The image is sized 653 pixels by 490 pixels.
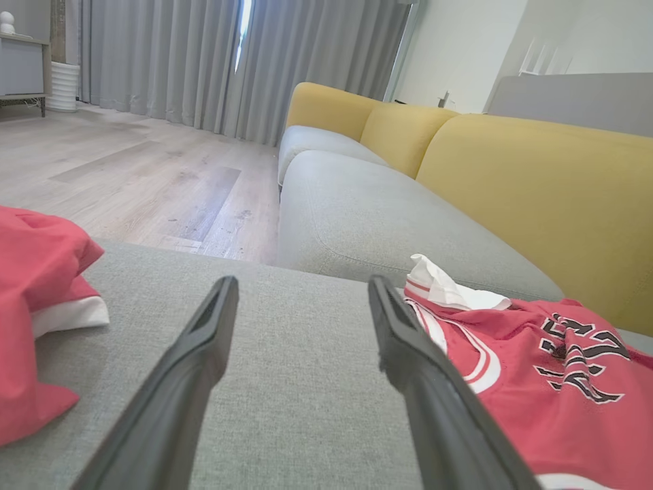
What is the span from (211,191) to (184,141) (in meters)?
1.201

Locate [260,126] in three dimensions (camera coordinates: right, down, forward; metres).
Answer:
(-0.666, -1.201, 3.379)

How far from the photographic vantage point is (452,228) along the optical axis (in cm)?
80.3

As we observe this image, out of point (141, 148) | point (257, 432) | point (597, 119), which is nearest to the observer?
point (257, 432)

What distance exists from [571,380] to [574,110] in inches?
52.85

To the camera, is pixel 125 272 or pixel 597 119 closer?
pixel 125 272

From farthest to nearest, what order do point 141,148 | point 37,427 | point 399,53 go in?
1. point 399,53
2. point 141,148
3. point 37,427

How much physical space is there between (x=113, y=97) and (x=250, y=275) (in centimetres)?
365.8

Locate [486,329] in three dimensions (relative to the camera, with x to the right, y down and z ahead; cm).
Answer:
(16.2, 8.6, 34.6)

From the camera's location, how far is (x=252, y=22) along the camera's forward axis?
302.9 cm

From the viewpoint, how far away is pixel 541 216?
0.870 meters

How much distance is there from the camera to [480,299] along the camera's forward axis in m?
0.389

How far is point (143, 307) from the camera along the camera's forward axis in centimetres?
24.9

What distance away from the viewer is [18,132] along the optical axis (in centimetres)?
173.7

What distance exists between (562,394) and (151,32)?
3828 mm

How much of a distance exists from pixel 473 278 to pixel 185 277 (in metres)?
0.517

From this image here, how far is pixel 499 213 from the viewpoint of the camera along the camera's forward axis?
101.8 cm

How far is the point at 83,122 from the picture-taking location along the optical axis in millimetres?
2333

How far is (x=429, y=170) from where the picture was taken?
1.519 m

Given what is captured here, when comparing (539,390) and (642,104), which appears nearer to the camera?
(539,390)

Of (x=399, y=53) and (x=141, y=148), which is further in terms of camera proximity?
(x=399, y=53)

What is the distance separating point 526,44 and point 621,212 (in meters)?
1.352

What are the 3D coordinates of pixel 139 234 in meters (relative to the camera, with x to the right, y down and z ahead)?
(-0.643, -0.037, 1.096)
